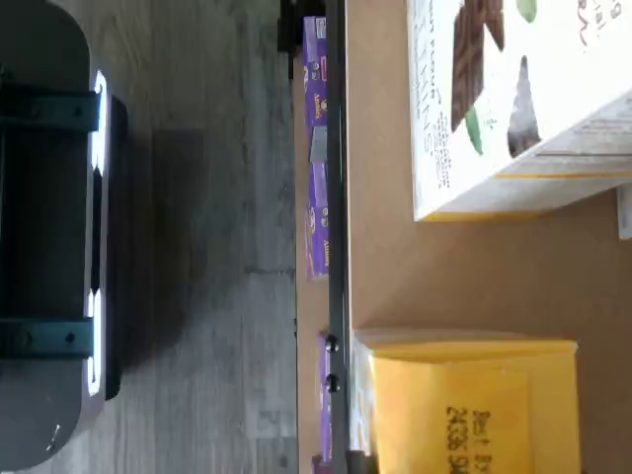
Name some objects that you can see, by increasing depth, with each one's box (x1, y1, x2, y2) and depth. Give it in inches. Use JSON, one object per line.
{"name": "white box", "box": [408, 0, 632, 220], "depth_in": 5.8}
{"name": "purple box", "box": [319, 336, 333, 464], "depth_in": 27.7}
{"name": "purple box", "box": [305, 162, 330, 280], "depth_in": 28.7}
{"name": "purple box", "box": [303, 17, 327, 162], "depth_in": 29.0}

